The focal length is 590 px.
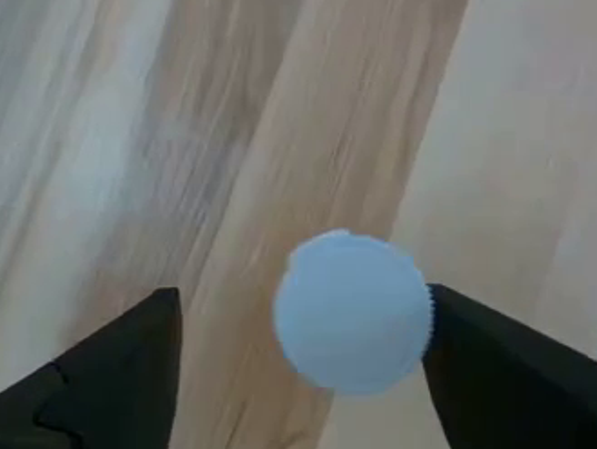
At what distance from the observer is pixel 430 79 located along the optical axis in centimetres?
17.2

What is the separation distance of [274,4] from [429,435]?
0.129m

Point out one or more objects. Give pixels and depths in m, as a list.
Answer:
- white-capped bottle [352,311]: 0.100 m

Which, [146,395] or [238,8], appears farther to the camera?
[238,8]

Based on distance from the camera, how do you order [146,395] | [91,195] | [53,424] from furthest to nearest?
[91,195], [146,395], [53,424]

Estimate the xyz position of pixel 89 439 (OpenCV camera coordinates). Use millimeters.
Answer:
(-22, 23, 61)

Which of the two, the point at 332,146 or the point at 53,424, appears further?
the point at 332,146

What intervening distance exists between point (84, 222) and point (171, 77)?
0.158 feet

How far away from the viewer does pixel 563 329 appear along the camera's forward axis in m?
0.172

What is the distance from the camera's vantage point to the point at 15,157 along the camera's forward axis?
16.0 centimetres

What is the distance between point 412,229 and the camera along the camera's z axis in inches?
6.65

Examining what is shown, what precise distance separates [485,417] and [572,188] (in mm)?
110

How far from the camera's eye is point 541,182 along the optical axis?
0.174 metres

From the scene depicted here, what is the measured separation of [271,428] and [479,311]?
0.283 feet

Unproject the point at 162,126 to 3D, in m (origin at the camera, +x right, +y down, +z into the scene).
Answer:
(-0.039, -0.028, 0.165)

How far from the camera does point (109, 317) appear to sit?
160mm

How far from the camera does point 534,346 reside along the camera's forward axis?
0.082 meters

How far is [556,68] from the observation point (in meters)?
0.176
